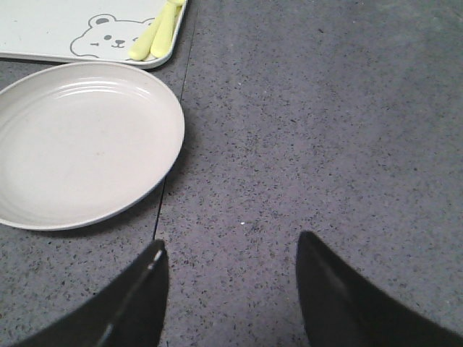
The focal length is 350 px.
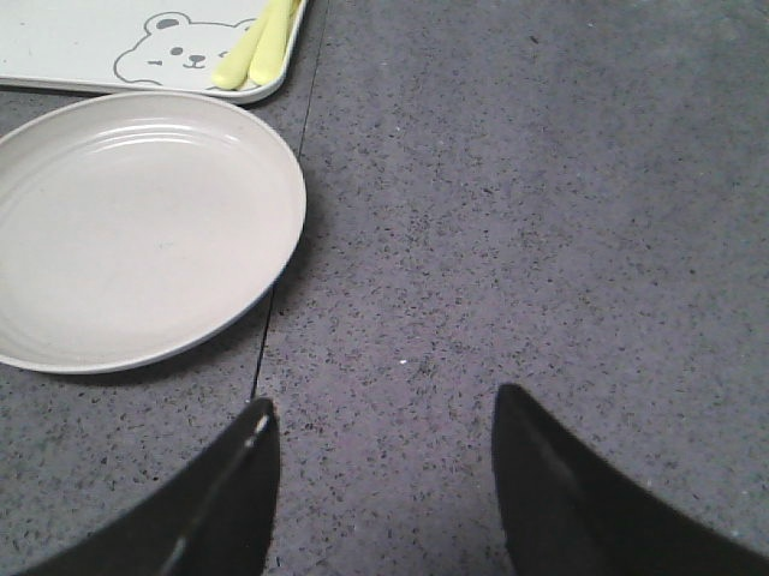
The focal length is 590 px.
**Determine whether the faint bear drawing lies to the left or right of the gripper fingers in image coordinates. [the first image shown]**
Left

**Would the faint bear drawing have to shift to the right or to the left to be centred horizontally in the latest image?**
Right

